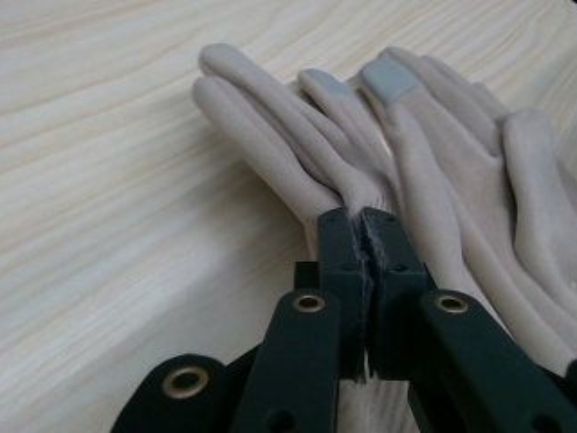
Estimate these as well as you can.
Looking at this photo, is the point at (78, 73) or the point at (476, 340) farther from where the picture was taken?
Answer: the point at (78, 73)
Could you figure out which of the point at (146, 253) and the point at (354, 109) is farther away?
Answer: the point at (354, 109)
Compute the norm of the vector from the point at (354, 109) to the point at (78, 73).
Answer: 12.0 cm
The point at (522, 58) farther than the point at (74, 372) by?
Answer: 14.0 cm
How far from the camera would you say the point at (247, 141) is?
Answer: 13.2 cm
